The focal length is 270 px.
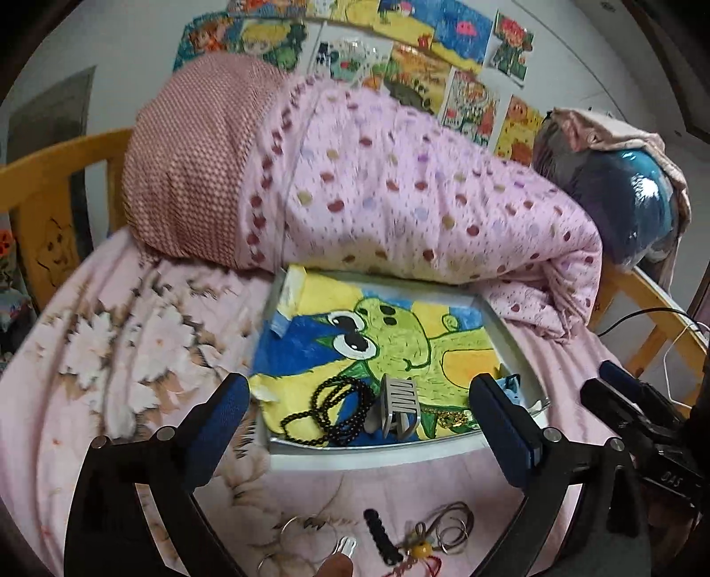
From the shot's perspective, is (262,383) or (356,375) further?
(356,375)

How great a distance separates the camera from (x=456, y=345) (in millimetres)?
377

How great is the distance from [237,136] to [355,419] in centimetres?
36.8

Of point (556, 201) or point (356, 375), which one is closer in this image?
point (356, 375)

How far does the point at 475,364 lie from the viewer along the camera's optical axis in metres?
0.356

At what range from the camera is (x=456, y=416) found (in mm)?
279

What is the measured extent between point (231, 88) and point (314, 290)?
1.159 feet

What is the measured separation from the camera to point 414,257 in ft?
1.179

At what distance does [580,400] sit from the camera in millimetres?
309

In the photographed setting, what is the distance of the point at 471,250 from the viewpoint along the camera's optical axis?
1.155 feet

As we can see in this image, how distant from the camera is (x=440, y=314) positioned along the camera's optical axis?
42.4 centimetres

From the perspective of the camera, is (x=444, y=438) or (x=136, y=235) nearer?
(x=444, y=438)

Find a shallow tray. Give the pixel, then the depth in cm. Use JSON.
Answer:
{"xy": [368, 457], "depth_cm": 22.0}

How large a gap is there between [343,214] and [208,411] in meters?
0.280

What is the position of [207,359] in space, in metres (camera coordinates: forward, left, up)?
(0.256, 0.160, -0.065)

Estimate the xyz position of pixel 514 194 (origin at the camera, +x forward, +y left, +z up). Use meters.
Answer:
(0.359, -0.252, 0.167)

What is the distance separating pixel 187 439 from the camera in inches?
2.45

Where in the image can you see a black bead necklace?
[331, 411]

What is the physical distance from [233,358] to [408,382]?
179 mm
